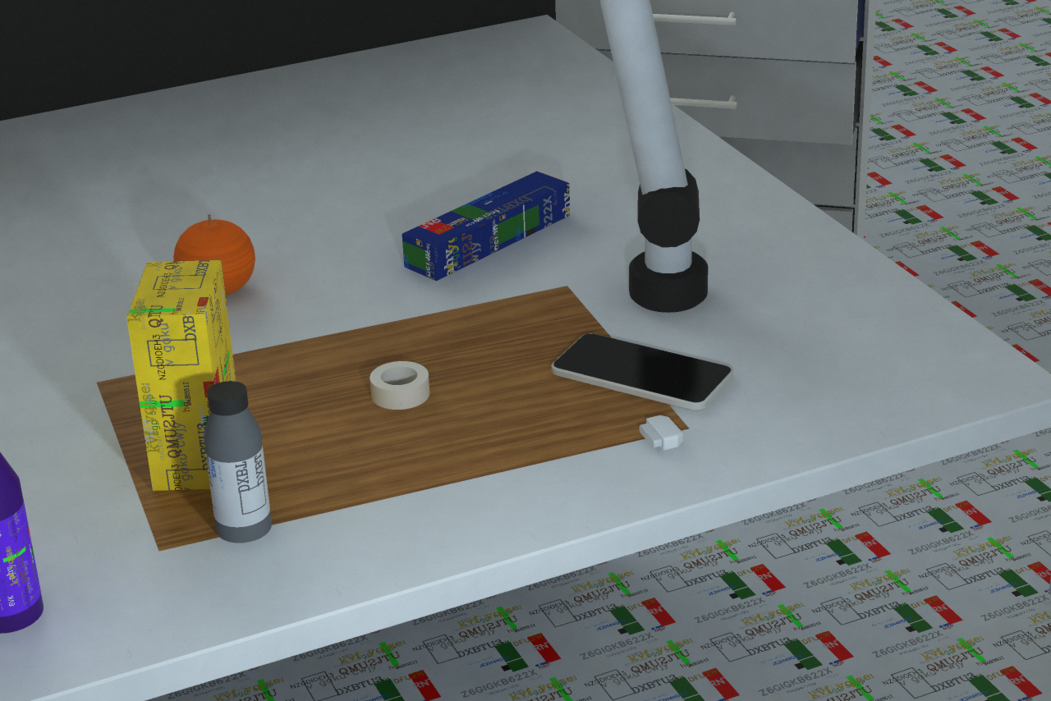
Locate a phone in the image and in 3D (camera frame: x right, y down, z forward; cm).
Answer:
[643,371], at (10.3, 1.8, 176.9)

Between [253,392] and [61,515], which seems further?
[253,392]

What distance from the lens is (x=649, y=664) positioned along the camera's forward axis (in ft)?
9.023

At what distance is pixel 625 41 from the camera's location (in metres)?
1.762

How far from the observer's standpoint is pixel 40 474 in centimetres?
167.3

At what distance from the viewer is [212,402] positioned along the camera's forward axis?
5.006 ft

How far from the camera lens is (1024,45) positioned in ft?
15.358

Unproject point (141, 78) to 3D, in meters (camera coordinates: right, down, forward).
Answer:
(-0.455, -0.323, 2.389)

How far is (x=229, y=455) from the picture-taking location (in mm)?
1537

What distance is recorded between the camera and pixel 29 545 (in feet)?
4.841

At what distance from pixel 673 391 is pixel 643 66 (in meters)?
0.289

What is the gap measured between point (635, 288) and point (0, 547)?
67.7cm

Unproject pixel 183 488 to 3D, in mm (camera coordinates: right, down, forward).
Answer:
(-279, 113, 1643)

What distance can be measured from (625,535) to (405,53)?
3.468 feet

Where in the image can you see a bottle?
(236, 465)

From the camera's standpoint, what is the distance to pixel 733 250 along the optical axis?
198.5cm

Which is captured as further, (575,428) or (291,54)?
(291,54)

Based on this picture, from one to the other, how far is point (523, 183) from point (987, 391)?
548mm

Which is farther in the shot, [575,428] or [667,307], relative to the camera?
[667,307]
